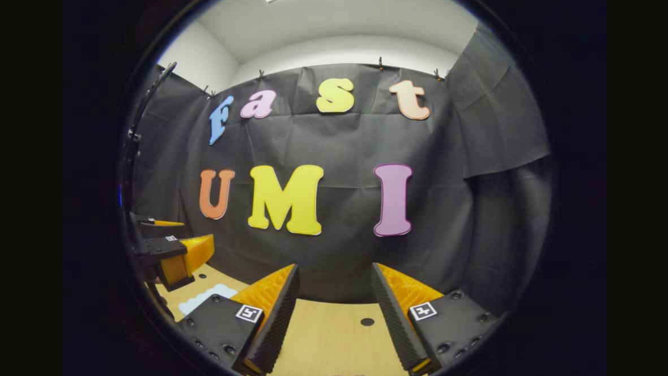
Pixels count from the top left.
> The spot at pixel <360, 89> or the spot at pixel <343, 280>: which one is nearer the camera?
the spot at pixel <343, 280>
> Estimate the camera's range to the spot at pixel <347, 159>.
~72.7 cm
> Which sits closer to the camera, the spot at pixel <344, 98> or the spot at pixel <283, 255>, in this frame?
the spot at pixel <283, 255>
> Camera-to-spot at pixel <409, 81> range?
~80.7 cm
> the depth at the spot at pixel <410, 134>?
~71.6 cm
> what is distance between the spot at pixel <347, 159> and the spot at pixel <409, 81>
~69.7 cm
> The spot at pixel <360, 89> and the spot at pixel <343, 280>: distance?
~102.8 cm
